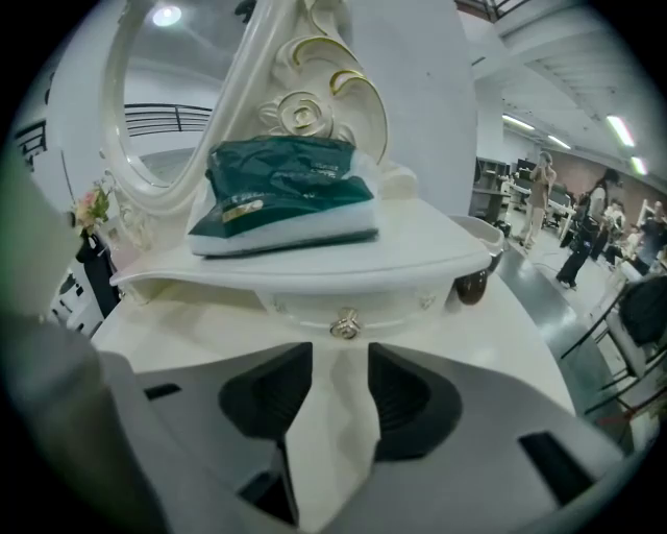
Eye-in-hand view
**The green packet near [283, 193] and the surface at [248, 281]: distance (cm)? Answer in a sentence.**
A straight line from the green packet near [283, 193] to the surface at [248, 281] would be 5.8 cm long.

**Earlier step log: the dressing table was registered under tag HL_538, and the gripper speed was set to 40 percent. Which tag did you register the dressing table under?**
HL_538

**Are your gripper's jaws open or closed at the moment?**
Open

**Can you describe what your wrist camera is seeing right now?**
A green and white plastic packet is lying on a white, ornate dressing table with a mirror and carved decoration with gold accents. Your gripper's dark fingers are at the bottom of the view. On the right, there is a large, bright room with several people and a chair.

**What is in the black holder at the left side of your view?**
Pink flowers

